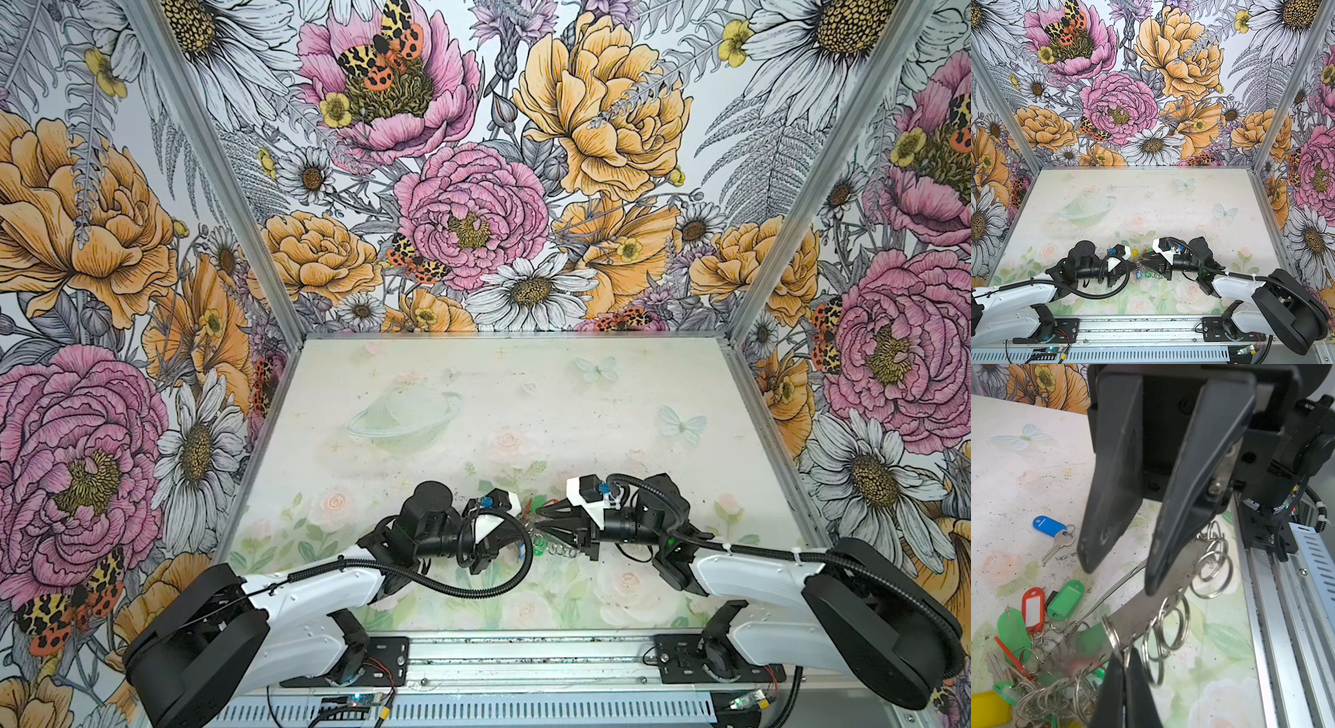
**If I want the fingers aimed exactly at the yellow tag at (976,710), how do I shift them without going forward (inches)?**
left: 4.3, then down: 3.8

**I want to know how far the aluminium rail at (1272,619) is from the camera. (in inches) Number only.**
9.6

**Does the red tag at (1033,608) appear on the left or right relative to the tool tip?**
left

